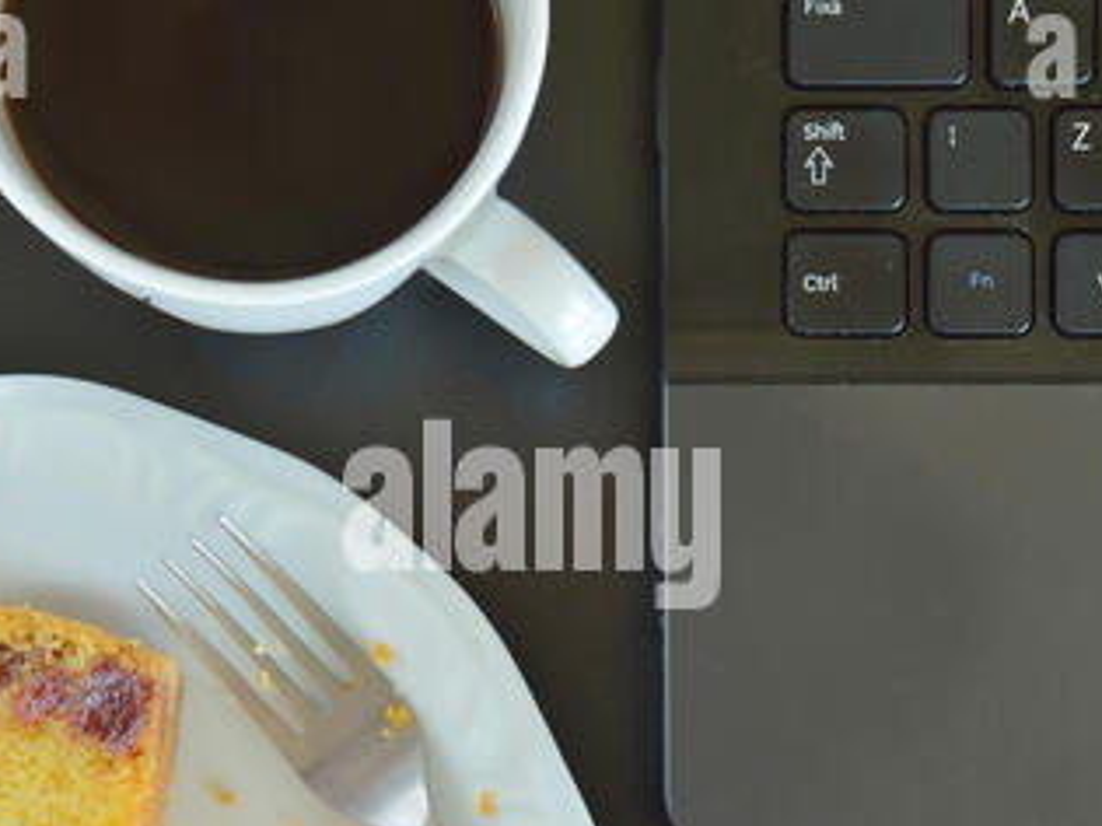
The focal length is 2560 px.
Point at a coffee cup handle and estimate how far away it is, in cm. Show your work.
Pixel: (526, 285)
Edges: (456, 232), (603, 344)
Apparent size = sqrt((603 - 456)**2 + (344 - 232)**2) = 185 px
Physical size ~ 2.6 cm
Depth = focal length * physical size / apparent size = 2560 * 2.6 / 185 = 36.0 cm
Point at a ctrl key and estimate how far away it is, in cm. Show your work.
Pixel: (848, 285)
Edges: (785, 285), (907, 285)
Apparent size = 907 - 785 = 122 px
Physical size ~ 1.8 cm
Depth = focal length * physical size / apparent size = 2560 * 1.8 / 122 = 37.8 cm
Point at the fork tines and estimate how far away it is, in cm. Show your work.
Pixel: (271, 656)
Edges: (173, 561), (330, 712)
Apparent size = sqrt((330 - 173)**2 + (712 - 561)**2) = 218 px
Physical size ~ 3.3 cm
Depth = focal length * physical size / apparent size = 2560 * 3.3 / 218 = 38.8 cm
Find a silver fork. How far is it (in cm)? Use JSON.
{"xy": [365, 757], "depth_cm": 37.8}
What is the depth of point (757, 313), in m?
0.376
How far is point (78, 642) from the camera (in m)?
0.379
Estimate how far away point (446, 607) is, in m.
0.376
